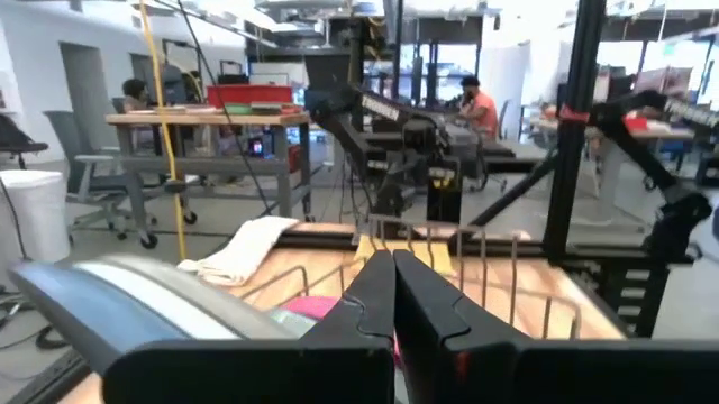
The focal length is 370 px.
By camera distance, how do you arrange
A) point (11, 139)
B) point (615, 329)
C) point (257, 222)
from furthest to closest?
point (11, 139) → point (257, 222) → point (615, 329)

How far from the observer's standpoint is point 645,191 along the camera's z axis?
4.695 m

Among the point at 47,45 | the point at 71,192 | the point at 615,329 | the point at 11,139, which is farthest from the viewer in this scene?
the point at 47,45

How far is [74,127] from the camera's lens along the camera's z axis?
3.019 metres

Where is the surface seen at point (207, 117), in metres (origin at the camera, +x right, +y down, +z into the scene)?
(-1.068, -0.611, 2.487)

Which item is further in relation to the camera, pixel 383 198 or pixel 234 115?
pixel 234 115

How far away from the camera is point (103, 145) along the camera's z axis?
3.501m

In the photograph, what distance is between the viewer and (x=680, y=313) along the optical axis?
2195 millimetres

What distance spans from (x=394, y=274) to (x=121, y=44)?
24.378 feet

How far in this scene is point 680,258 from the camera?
816mm

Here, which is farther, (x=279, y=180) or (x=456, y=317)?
(x=279, y=180)

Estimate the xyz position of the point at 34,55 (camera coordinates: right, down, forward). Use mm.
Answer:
(-4441, -2038, 4875)

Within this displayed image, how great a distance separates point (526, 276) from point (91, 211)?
159.51 inches

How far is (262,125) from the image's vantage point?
101.48 inches

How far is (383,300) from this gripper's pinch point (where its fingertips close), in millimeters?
37

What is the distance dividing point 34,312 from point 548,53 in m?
5.927

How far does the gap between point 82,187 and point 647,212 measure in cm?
553.4

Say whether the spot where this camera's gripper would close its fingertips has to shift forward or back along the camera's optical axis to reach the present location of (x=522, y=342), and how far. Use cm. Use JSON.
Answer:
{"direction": "back", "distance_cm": 7.1}

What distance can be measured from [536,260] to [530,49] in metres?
5.156

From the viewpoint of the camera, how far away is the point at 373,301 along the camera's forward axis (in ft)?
0.238

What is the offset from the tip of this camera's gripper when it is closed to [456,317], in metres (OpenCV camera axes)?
(0.007, 0.001, -0.044)

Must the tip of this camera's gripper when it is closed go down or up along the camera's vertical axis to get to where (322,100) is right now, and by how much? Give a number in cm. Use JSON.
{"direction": "up", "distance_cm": 25.7}

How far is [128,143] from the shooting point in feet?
9.254

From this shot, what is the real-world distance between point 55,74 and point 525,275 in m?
6.847

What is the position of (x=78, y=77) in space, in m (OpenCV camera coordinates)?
(-4.209, -1.897, 5.319)

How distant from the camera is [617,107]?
2.463 ft

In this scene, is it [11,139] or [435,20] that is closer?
[11,139]
